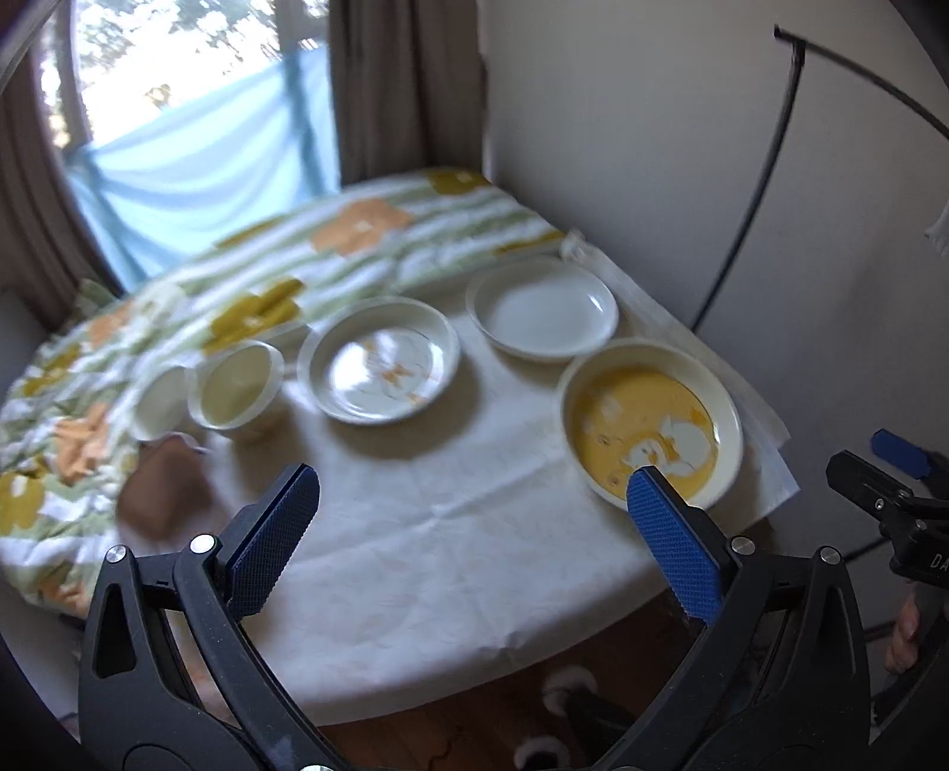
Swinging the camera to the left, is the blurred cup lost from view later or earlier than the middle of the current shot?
later

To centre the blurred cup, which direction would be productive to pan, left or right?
left

